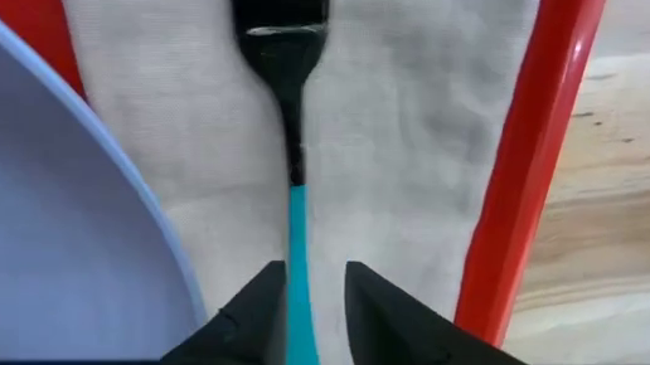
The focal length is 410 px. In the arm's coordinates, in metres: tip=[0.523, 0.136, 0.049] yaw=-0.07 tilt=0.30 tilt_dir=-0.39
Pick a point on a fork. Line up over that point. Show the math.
Fork: at (279, 8)
Where the gripper would land: (291, 236)
Error right in the image: about -0.005 m
Error up in the image: about 0.067 m
Image right, in the arm's axes = (cos(yaw), sin(yaw)) = (cos(-0.07), sin(-0.07)) = (0.998, -0.070)
Image up, in the arm's axes = (-sin(yaw), cos(yaw)) = (0.070, 0.998)
Move = error right * image right + error up * image up = -0.005 * (0.998, -0.070) + 0.067 * (0.070, 0.998) = (0.000, 0.067) m
New position = tip + move = (0.523, 0.136) + (0.000, 0.067) = (0.523, 0.203) m
Length of the move = sqrt(0.000^2 + 0.067^2) = 0.067 m
Lined up already (within 0.02 m)? 0.067 >= 0.02, so no
